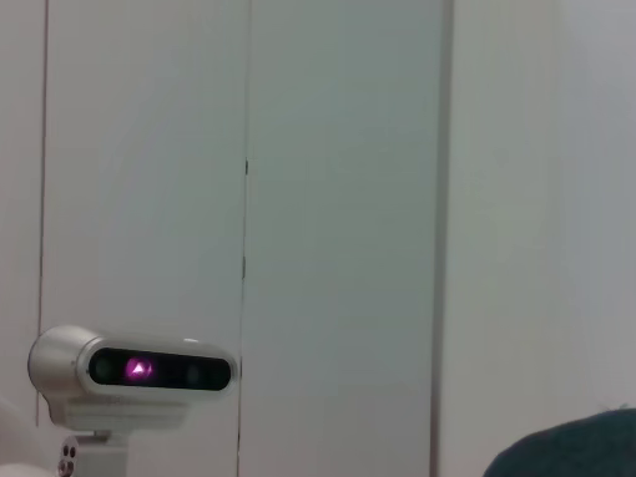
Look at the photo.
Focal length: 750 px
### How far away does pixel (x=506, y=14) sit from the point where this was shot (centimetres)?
107.7 centimetres

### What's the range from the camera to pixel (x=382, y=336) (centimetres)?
134.8 centimetres

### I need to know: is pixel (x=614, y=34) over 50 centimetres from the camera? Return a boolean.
true

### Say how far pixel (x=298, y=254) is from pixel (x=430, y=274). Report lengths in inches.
9.4 inches

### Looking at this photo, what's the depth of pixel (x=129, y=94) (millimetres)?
1231 millimetres

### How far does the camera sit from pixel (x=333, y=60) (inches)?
50.0 inches

